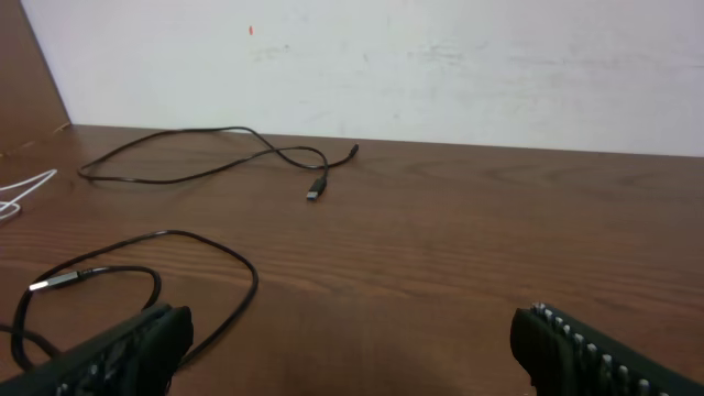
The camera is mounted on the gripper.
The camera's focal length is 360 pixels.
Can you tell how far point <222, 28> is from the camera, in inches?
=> 21.2 inches
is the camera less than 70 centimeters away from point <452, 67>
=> yes
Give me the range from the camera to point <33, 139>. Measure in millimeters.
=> 574 millimeters
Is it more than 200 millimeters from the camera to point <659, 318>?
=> yes
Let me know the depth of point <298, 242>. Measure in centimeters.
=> 37.6 centimeters
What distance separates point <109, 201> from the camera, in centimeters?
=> 43.1 centimeters
